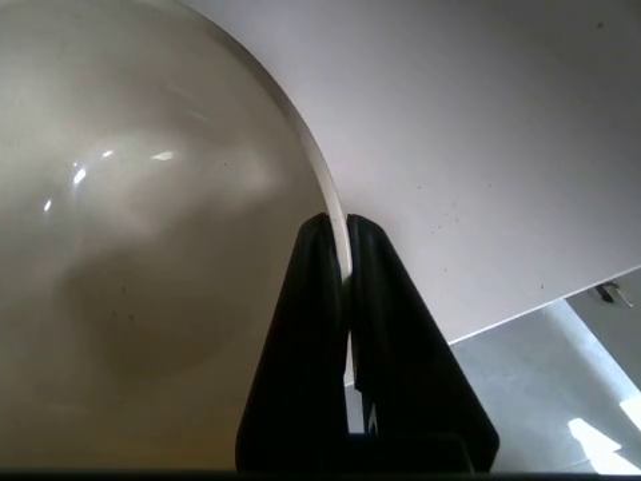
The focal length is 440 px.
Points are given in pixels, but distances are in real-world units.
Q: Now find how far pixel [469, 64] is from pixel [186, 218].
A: I'd say 0.134 m.
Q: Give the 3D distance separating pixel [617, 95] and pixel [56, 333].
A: Approximately 0.238 m.
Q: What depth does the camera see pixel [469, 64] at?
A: About 0.181 m from the camera.
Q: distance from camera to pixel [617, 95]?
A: 0.166 m, roughly.
